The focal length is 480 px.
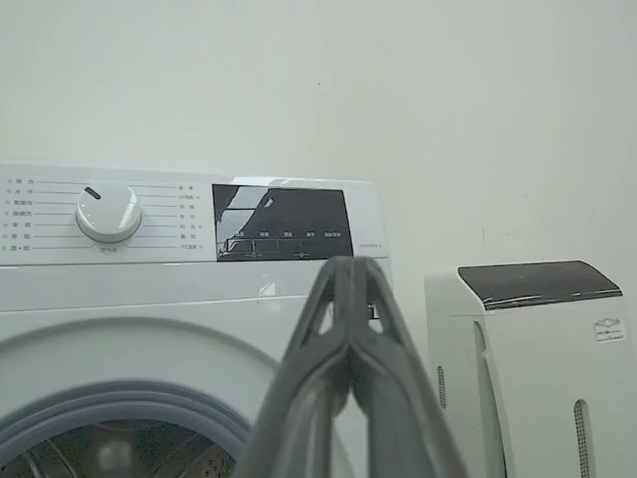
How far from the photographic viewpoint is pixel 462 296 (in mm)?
848

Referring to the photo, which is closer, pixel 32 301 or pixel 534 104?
pixel 32 301

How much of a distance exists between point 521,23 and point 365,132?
0.590 m

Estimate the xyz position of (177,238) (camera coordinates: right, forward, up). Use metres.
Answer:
(-0.141, 0.488, 0.001)

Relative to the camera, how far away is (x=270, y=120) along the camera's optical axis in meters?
0.991

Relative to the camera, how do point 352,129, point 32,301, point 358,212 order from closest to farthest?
point 32,301 → point 358,212 → point 352,129

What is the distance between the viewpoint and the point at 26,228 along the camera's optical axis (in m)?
0.446

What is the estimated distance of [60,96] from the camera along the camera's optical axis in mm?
868

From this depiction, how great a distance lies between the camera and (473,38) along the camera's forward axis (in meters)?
1.183

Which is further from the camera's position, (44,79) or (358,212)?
(44,79)

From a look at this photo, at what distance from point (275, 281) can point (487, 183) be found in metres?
0.807

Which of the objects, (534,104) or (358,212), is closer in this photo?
(358,212)

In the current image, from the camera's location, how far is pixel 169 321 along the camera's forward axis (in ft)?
1.540

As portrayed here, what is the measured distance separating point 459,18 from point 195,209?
0.981 m

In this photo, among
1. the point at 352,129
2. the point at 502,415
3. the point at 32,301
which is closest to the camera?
the point at 32,301

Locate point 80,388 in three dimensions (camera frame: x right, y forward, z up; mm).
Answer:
(-214, 443, -135)

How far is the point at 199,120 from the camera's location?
0.943m

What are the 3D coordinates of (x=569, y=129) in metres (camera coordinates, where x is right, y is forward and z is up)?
(0.685, 1.256, 0.303)

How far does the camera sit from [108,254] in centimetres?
46.4

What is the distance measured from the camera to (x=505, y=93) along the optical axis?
1.195 meters

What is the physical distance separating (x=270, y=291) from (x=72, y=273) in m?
0.182

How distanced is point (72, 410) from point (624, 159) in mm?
1464

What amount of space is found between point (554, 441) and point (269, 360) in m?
0.603
